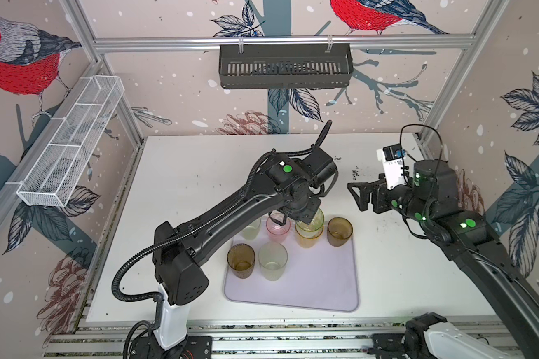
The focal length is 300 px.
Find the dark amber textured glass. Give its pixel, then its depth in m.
(340, 229), 0.918 m
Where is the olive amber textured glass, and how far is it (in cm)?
(241, 259), 87.5 cm
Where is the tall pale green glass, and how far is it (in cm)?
(272, 255), 81.4 cm
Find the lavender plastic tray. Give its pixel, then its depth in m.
(321, 276), 0.865 m
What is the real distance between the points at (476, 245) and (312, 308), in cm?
46.9
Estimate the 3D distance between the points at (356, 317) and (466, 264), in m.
0.418
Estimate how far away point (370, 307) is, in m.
0.809
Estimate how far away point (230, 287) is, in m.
0.850
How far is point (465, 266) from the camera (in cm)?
48.2
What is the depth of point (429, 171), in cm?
53.3
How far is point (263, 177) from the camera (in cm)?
52.2
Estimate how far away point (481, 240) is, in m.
0.482
